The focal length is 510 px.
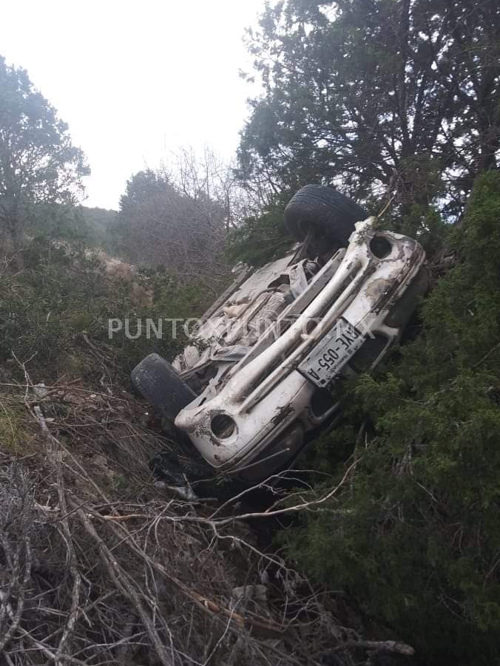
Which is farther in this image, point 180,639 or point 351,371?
point 351,371

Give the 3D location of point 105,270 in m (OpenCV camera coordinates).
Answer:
(-2.32, -1.00, 8.19)

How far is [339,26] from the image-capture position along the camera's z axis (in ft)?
21.3

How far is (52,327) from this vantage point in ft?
14.3

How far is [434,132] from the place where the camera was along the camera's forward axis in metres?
6.18

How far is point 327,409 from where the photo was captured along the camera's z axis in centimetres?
333

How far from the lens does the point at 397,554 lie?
2.33m

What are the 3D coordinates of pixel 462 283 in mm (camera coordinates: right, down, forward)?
(1246, -291, 3031)

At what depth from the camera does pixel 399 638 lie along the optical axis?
8.07 ft

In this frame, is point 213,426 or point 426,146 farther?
point 426,146

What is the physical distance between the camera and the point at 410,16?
634 cm

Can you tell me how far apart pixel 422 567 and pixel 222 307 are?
3266mm

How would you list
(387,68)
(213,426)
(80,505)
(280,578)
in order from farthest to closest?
(387,68)
(213,426)
(280,578)
(80,505)

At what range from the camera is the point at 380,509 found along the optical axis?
2425 mm

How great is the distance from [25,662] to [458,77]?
6597mm

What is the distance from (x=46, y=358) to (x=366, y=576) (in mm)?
3122

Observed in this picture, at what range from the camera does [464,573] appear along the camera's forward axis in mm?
2127

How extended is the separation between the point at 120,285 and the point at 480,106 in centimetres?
483

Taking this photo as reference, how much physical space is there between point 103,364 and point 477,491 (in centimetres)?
350

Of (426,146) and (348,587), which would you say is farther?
(426,146)

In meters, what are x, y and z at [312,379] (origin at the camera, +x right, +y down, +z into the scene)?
(0.38, 0.29, 3.16)

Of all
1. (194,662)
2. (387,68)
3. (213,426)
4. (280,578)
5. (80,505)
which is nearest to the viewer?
(194,662)

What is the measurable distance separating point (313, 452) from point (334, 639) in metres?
1.22
